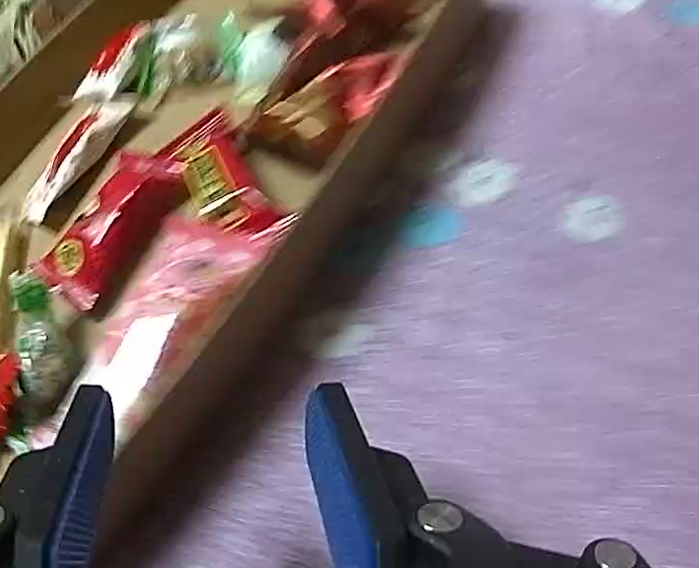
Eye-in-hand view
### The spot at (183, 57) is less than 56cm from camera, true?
yes

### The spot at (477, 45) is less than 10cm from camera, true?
no

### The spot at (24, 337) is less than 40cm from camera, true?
yes

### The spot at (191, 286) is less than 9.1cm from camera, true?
no

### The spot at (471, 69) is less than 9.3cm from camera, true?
no

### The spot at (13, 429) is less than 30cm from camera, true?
yes

